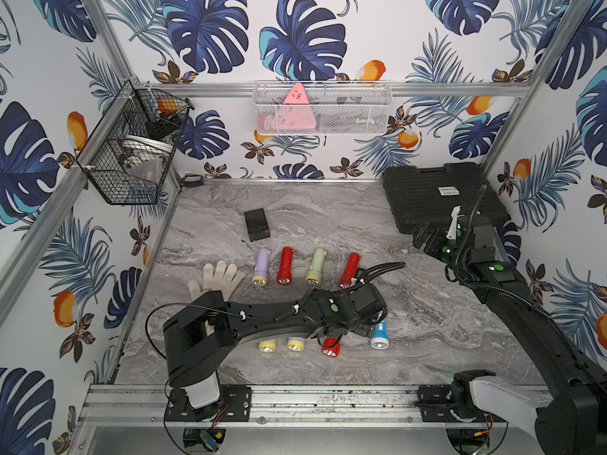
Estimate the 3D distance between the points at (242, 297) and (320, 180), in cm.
56.7
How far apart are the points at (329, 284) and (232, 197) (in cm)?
50.7
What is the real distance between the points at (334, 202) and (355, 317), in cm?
62.0
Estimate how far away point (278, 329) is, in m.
0.501
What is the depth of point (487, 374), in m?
0.666
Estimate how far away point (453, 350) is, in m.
0.847
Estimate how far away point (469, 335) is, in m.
0.871
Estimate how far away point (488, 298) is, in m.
0.565
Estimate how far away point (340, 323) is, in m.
0.576
